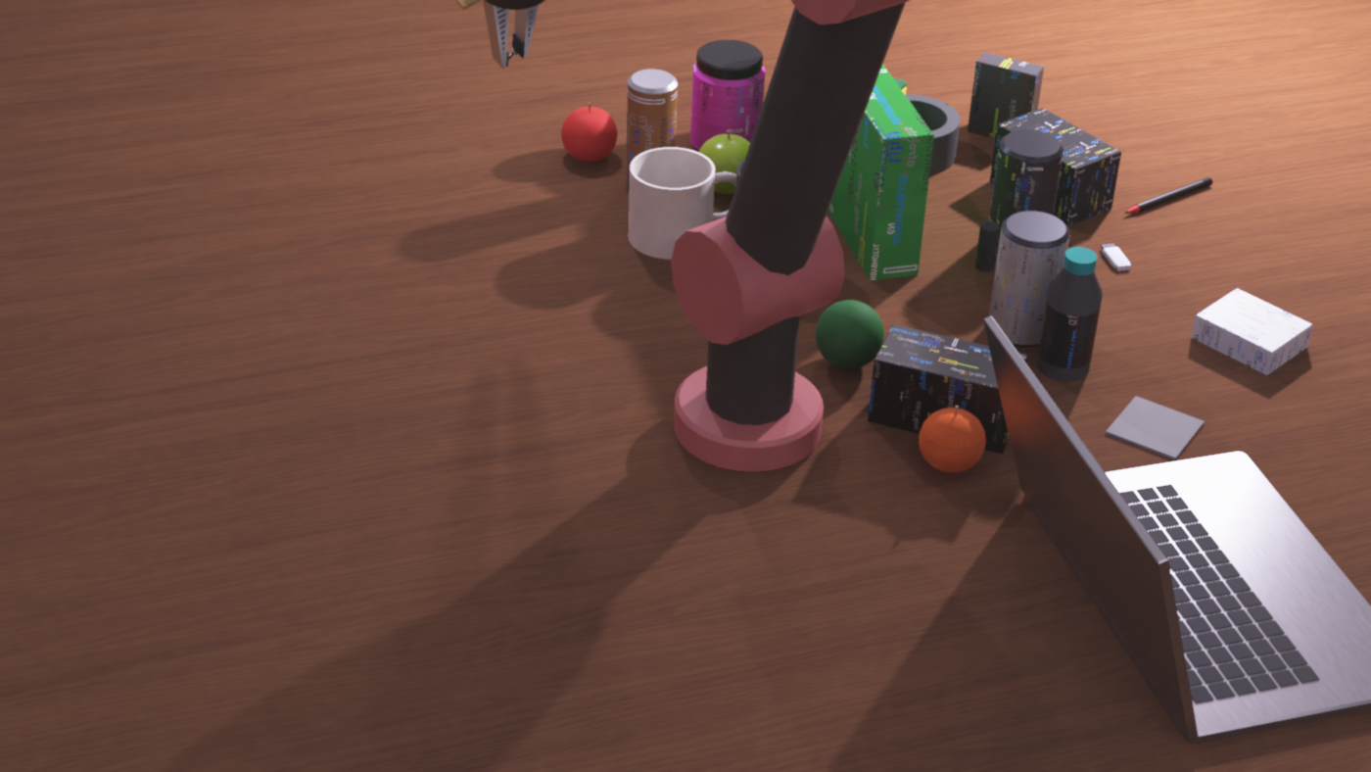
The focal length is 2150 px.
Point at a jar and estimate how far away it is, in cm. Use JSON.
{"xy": [726, 90], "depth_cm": 236.8}
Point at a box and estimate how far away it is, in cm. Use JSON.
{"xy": [935, 383], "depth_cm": 197.4}
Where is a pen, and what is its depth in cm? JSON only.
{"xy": [1170, 195], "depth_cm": 237.6}
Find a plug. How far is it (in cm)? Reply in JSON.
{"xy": [1115, 257], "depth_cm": 226.8}
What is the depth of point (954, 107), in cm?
254.6
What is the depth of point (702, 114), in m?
2.397
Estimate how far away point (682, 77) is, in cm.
258.3
